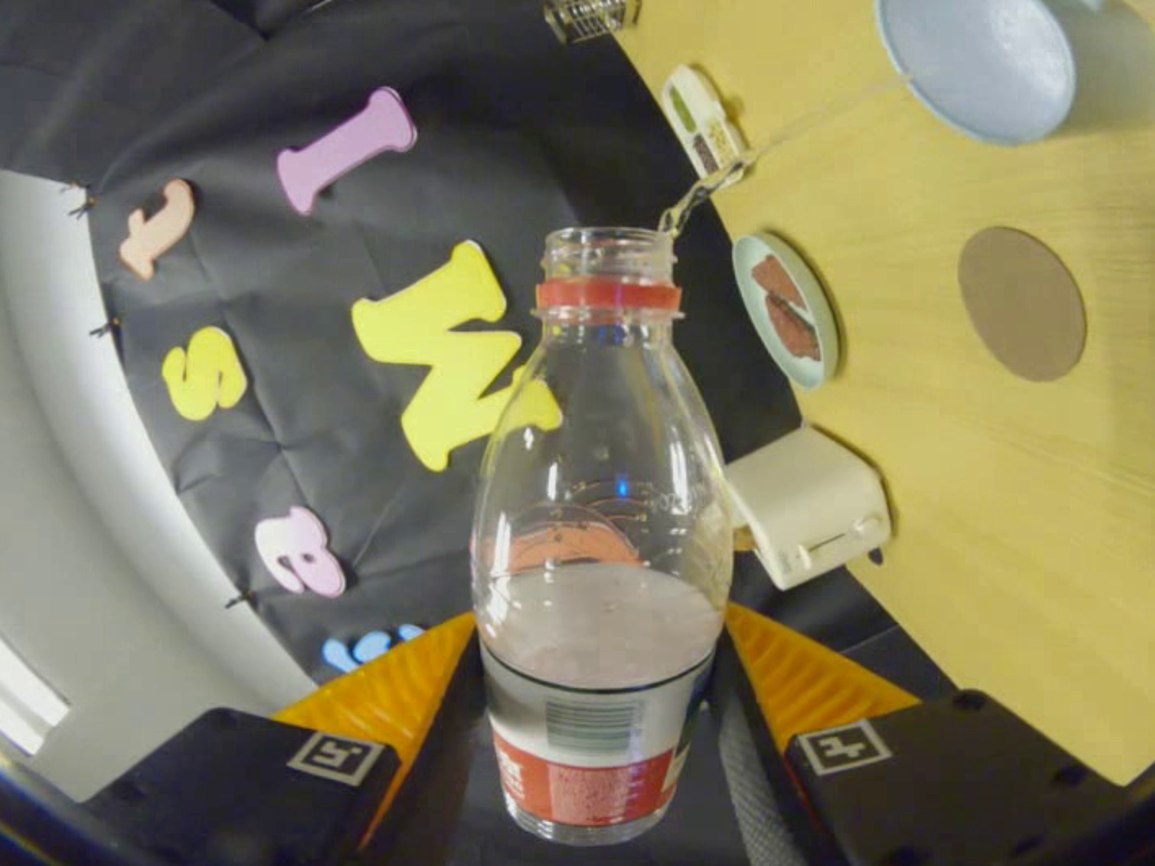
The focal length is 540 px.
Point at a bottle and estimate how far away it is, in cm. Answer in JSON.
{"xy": [606, 525], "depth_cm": 9.7}
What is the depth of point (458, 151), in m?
0.800
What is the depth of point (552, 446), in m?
0.101
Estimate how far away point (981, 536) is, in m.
0.389
